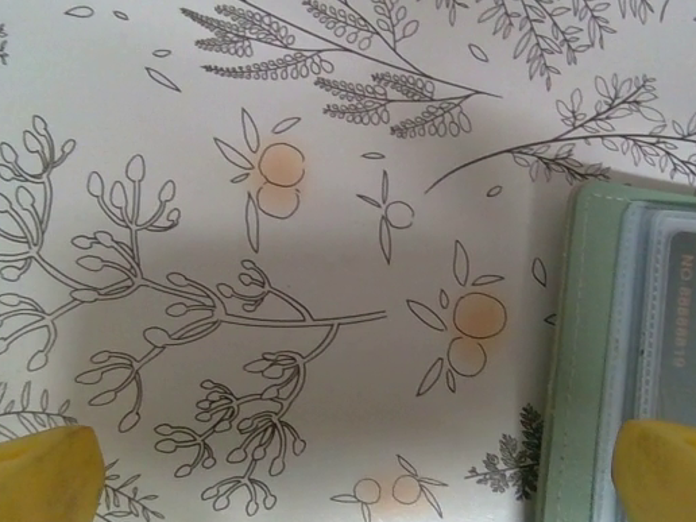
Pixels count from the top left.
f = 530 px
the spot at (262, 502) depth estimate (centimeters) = 11.8
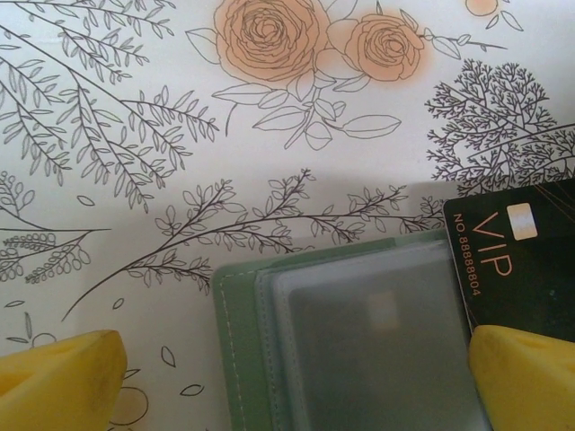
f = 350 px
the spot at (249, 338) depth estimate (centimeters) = 9.8
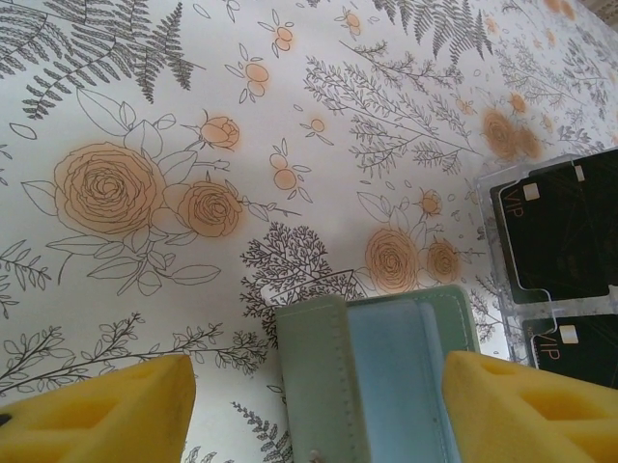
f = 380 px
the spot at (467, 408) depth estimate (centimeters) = 7.9
